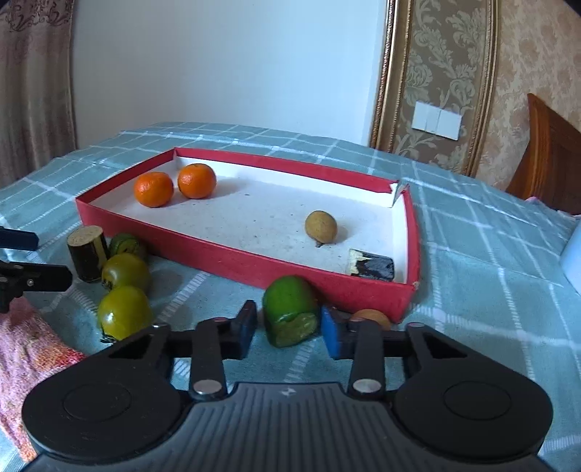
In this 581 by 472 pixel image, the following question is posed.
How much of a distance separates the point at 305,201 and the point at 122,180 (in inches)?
8.79

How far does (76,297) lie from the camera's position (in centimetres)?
15.6

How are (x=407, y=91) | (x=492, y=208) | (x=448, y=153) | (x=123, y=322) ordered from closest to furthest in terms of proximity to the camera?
(x=123, y=322)
(x=492, y=208)
(x=407, y=91)
(x=448, y=153)

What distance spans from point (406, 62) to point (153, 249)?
82.9 cm

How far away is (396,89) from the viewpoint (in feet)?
2.21

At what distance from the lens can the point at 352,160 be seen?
0.48 m

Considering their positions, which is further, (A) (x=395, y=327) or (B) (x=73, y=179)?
(B) (x=73, y=179)

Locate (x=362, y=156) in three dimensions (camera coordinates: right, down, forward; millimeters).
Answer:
(150, -174, 518)

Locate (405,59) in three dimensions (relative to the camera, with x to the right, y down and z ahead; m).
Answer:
(0.348, -0.543, 0.616)

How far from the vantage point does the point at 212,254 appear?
18.1 cm

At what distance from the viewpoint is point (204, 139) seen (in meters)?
0.54

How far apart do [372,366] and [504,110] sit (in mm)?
1122

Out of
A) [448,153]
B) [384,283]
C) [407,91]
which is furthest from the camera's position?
[448,153]

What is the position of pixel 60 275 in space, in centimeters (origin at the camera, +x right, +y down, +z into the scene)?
(-15.9, 2.3, 13.9)

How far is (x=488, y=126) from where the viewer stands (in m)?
0.72

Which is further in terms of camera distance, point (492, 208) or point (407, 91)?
point (407, 91)

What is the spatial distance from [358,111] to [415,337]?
2.903 feet

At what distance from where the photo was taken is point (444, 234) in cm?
28.6

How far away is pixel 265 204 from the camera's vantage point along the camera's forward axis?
0.974 feet

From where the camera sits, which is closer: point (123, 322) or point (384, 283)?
point (123, 322)

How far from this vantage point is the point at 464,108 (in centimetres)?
67.1

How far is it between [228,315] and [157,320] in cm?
4.8

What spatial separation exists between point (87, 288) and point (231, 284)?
0.12 m
